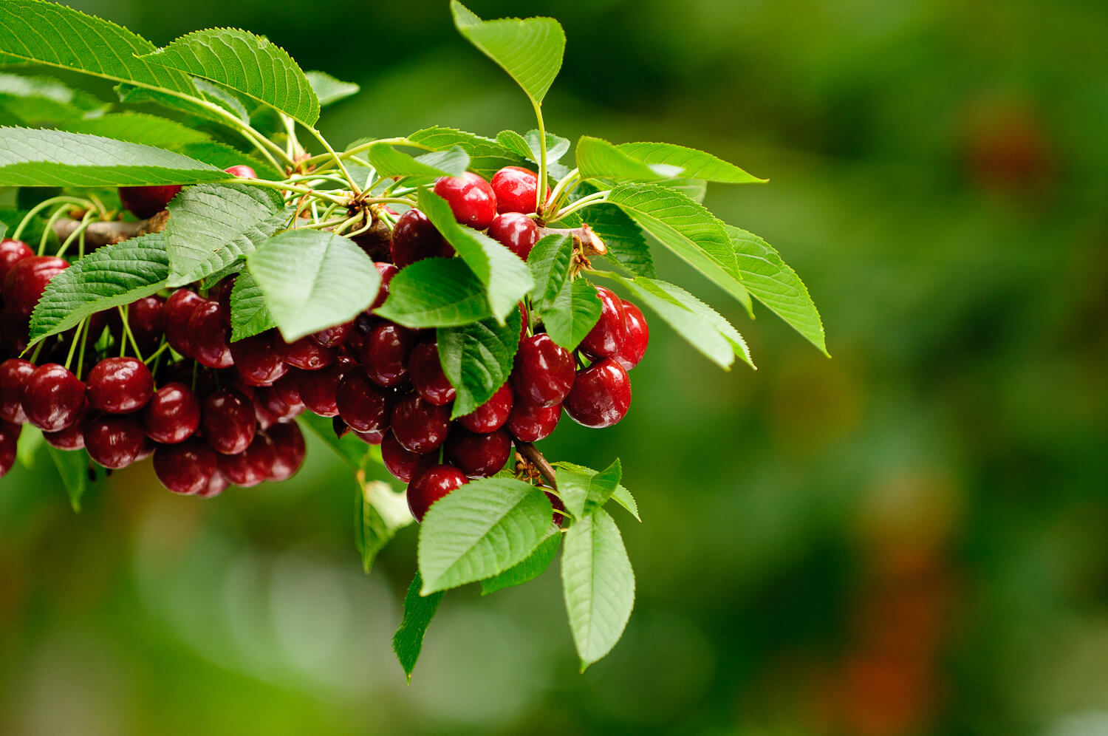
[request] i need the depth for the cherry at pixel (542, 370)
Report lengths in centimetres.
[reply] about 36.5 centimetres
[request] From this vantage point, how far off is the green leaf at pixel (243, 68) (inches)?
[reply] about 15.2 inches
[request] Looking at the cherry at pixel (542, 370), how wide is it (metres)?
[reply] about 0.021 metres
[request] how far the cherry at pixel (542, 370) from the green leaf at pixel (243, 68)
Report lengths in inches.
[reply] about 6.1 inches
